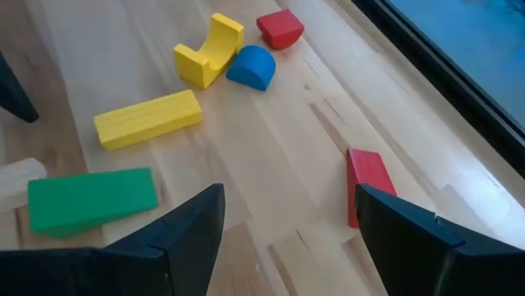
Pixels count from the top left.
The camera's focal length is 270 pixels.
- What advance is still needed to bring the fingertips level with the red block located at column 281, row 28? Use centimeters.
= 18.1
- How far ahead of the fingertips is the blue arch block located at column 252, row 68, measured along the gripper's pointing direction? Use centimeters.
= 13.7
- Estimate how much forward motion is left before the fingertips come level with the green block located at column 75, row 202. Use centimeters.
= 3.8
